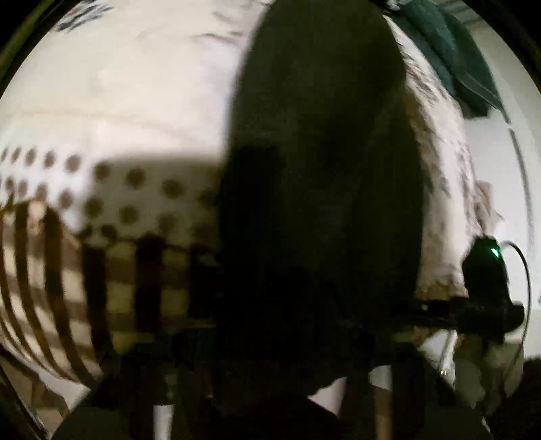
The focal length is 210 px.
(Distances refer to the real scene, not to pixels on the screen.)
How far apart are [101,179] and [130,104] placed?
2.08 inches

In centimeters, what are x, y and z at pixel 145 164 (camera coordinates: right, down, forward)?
(-7.2, -3.7, 10.1)

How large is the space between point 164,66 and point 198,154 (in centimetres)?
8.2

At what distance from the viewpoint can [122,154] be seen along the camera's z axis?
94mm

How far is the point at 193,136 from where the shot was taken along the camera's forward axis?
115 mm

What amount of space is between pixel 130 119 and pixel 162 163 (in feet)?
0.13

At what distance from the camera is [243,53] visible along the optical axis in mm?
130

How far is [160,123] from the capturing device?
0.10 meters

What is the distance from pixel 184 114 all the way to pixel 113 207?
72mm

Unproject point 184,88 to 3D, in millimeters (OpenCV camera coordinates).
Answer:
(-59, -96, 110)

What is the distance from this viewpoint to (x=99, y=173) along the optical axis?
8.8 cm

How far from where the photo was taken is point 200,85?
0.378 feet

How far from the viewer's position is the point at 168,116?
107 millimetres

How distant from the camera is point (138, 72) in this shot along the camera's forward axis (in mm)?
94

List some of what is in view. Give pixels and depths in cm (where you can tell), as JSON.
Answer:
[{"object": "patterned blanket", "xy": [118, 102], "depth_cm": 9.0}, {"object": "dark garment", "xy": [321, 203]}]
